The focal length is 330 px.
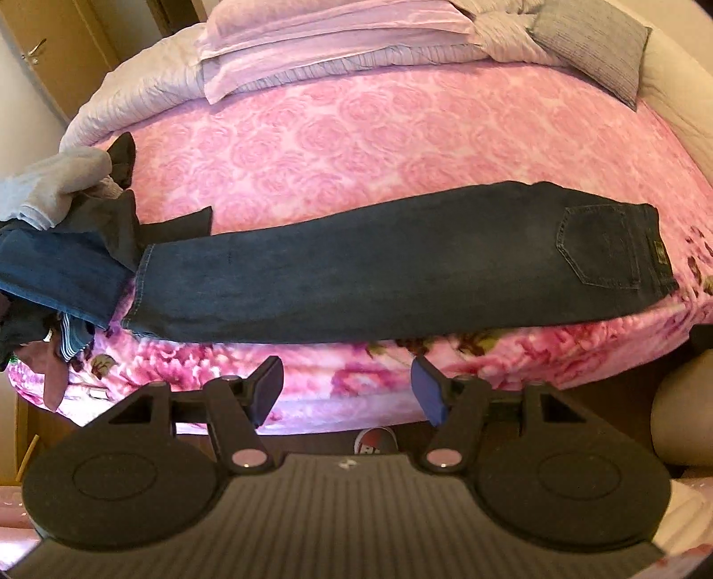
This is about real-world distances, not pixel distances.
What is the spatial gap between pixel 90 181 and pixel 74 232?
128 mm

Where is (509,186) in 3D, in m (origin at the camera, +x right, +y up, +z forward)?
(0.249, 0.174, 0.477)

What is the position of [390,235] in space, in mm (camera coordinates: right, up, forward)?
(50, 84, 473)

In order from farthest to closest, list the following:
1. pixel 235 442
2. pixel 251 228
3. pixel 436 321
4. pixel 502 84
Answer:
pixel 502 84
pixel 251 228
pixel 436 321
pixel 235 442

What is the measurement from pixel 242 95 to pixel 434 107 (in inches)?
20.53

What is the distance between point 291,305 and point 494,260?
0.955 ft

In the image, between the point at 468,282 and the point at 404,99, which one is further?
the point at 404,99

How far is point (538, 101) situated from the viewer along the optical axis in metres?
0.65

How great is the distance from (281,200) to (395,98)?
381 millimetres

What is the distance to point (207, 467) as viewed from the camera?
0.06 metres

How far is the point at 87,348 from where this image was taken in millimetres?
457

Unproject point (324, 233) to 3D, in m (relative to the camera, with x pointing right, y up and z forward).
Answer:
(-0.047, 0.091, 0.493)

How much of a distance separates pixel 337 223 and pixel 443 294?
0.19 meters

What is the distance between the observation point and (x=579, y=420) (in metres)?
0.07

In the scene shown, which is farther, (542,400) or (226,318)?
(226,318)

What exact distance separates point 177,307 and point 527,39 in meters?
1.16

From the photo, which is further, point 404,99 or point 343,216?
point 404,99

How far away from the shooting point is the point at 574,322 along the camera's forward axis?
0.41 meters

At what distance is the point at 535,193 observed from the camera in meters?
0.47

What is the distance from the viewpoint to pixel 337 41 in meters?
0.67

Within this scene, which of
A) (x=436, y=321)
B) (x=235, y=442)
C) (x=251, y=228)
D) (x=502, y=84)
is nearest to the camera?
(x=235, y=442)

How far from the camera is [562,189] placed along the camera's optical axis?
458mm

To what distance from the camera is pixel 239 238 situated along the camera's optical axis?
514 mm
